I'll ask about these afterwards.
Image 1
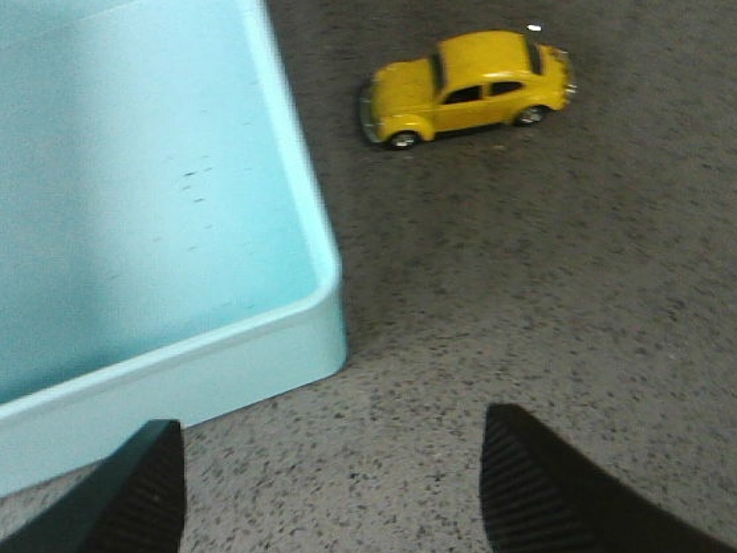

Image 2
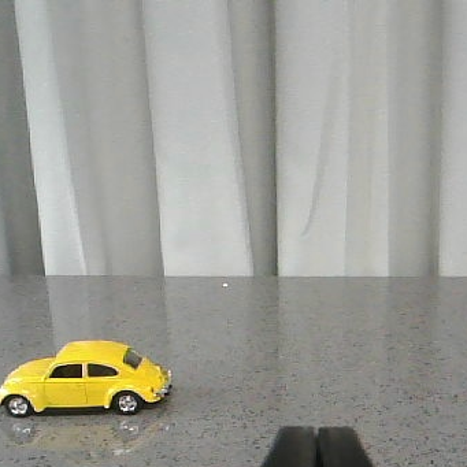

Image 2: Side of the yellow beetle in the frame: left.
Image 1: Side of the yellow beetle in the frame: right.
